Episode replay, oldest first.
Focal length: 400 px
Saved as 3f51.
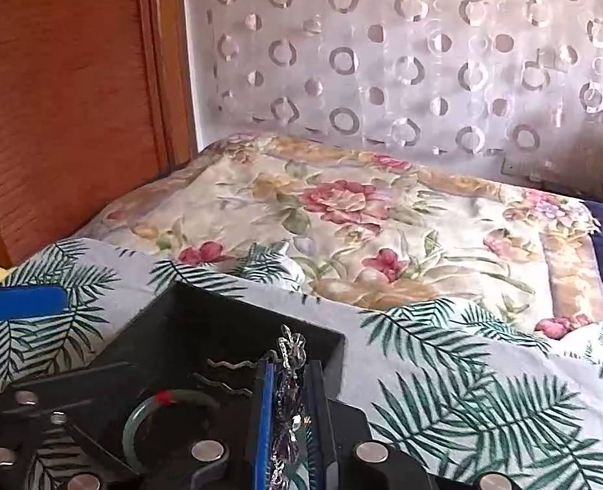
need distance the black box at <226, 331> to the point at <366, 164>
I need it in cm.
114.3cm
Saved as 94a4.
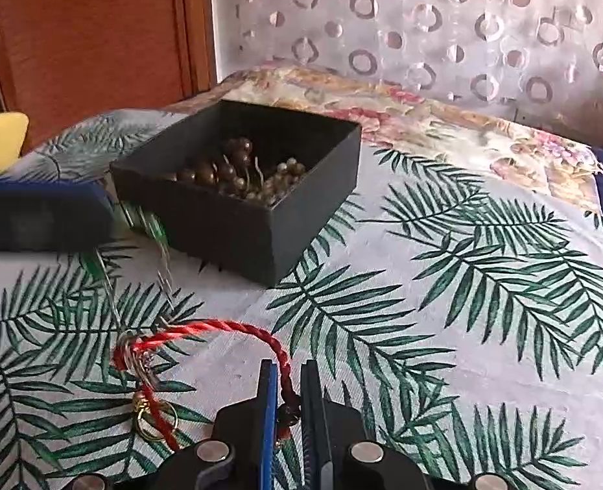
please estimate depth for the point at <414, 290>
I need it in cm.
23.0cm
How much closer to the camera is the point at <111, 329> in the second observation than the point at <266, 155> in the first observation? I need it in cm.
112.0cm
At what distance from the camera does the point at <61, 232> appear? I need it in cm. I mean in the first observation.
96.3cm
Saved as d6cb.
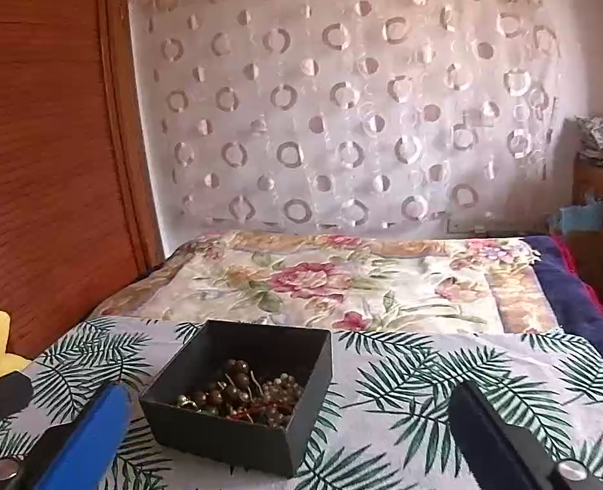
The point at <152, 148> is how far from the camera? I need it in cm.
231.2cm
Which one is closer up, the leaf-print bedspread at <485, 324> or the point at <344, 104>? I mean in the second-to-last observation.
The leaf-print bedspread at <485, 324>
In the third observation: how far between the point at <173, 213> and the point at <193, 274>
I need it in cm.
127.1cm
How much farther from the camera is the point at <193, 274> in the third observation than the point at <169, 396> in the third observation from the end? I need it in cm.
104.3cm
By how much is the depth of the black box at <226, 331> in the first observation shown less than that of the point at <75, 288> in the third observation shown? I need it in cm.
84.6cm
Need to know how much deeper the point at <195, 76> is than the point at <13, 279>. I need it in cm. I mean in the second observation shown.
114.9cm
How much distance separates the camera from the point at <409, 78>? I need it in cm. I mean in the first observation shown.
178.7cm
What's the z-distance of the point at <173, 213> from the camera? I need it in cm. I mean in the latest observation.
243.4cm
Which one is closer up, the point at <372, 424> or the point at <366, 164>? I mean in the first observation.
The point at <372, 424>
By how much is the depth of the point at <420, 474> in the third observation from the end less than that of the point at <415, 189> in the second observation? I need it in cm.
25.0cm
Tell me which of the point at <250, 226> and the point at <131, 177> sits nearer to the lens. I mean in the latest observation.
The point at <131, 177>
